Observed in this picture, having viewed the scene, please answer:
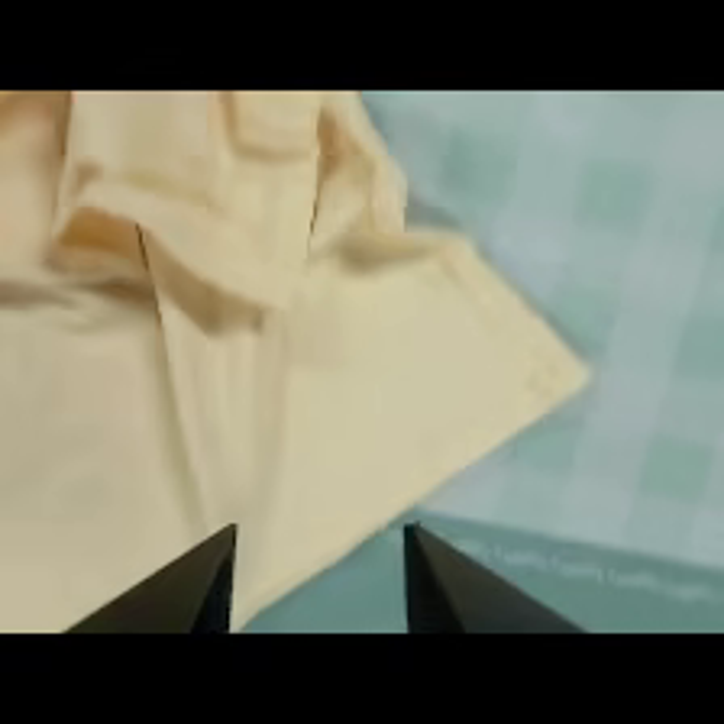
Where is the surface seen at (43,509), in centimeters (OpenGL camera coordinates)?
(-15.2, -6.0, -41.7)

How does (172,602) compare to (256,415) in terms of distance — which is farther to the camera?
(256,415)

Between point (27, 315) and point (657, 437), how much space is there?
37.1 cm

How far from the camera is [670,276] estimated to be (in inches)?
16.88

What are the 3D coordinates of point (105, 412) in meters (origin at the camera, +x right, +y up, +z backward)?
(-0.118, -0.005, -0.419)

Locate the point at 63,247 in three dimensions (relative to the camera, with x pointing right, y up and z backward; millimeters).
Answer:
(-138, 86, -410)

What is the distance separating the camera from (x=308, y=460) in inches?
17.19

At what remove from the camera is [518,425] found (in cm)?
43.8

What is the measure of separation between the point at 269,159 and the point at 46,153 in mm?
121

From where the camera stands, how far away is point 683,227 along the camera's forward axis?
0.42 metres

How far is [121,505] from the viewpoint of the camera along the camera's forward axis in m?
0.42

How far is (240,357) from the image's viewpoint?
0.42 metres

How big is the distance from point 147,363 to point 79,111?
0.14 m

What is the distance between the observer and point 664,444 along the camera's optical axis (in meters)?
0.44

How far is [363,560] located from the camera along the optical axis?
448mm

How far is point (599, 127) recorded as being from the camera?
41.8 cm

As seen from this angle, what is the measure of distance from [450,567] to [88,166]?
1.051 feet

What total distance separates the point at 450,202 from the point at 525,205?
0.139ft

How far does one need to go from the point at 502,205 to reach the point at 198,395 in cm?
20.4

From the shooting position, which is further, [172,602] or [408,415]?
[408,415]
